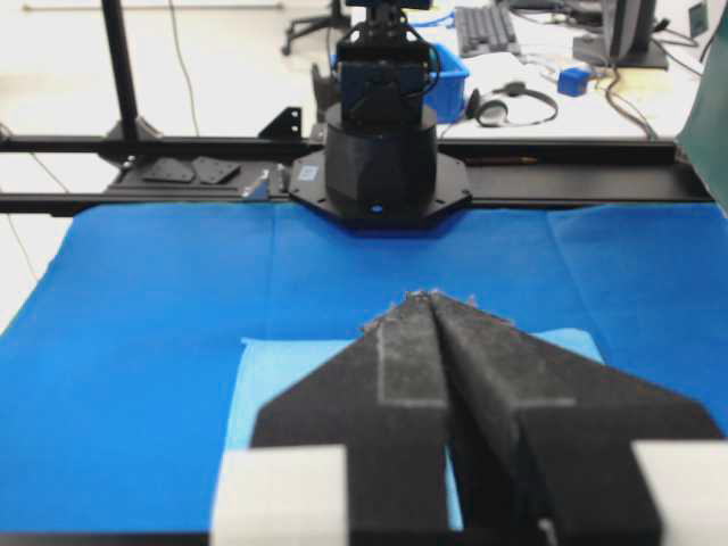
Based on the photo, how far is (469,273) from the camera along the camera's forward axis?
69.6 centimetres

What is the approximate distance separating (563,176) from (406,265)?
268 millimetres

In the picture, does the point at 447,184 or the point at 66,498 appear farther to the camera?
the point at 447,184

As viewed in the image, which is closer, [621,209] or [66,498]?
[66,498]

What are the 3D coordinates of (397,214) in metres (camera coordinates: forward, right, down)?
(0.752, 0.039, -0.070)

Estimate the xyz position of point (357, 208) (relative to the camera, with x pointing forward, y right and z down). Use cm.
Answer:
(75.9, -0.2, -7.7)

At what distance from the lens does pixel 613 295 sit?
667 millimetres

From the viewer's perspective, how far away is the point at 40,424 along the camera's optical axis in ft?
1.737

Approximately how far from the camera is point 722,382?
57.1cm

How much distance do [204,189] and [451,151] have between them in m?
0.298

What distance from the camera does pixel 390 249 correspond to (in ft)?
2.400

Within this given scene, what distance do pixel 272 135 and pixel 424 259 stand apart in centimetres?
31.9

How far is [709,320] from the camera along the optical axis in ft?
2.076

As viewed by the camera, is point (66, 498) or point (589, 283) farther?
point (589, 283)

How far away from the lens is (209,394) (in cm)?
55.4

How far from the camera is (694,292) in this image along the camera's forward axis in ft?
2.186

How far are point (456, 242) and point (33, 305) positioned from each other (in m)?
0.403

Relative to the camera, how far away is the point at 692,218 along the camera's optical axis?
779mm

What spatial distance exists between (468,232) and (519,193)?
0.101 meters

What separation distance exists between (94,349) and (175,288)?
100mm

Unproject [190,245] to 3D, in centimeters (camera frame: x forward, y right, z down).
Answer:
(73.9, -16.9, -3.8)
